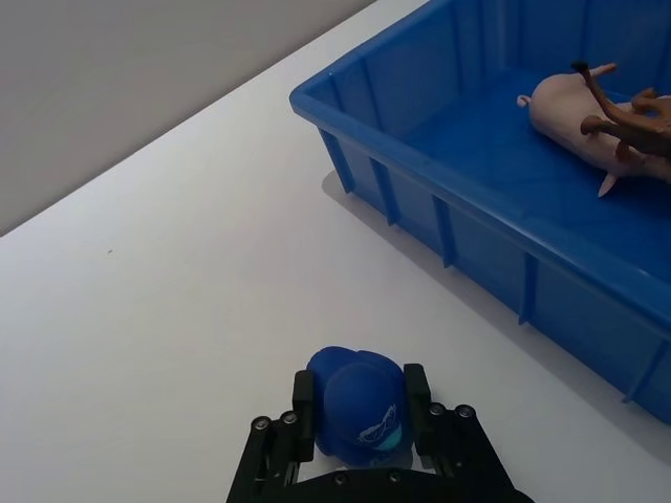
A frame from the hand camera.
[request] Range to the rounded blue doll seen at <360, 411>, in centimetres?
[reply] approx. 15.0 centimetres
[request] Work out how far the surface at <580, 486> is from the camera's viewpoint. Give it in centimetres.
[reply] approx. 13.9 centimetres
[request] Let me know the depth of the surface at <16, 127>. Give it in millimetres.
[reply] approx. 366 millimetres
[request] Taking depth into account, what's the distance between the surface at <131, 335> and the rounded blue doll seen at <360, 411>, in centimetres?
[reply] approx. 17.1 centimetres
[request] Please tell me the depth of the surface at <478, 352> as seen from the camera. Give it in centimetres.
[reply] approx. 17.9 centimetres
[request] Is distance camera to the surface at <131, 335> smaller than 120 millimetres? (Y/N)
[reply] N
